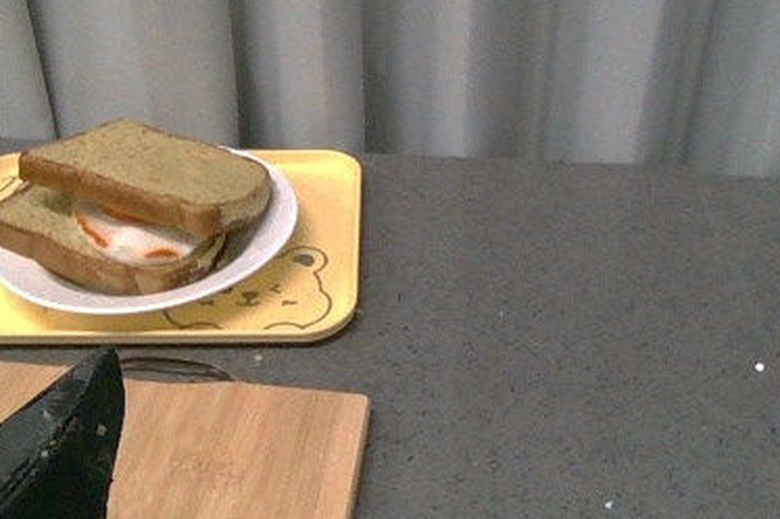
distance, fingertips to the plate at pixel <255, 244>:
442 mm
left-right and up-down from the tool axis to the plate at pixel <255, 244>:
left 88 mm and down 232 mm
